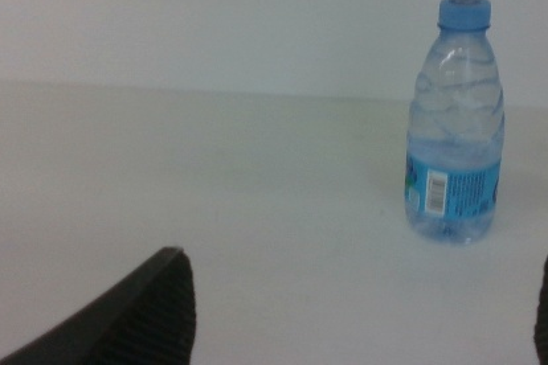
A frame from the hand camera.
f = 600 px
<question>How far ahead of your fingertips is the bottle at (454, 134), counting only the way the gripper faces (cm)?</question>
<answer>26.0 centimetres</answer>
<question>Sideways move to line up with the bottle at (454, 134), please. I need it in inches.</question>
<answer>2.7 inches to the right</answer>
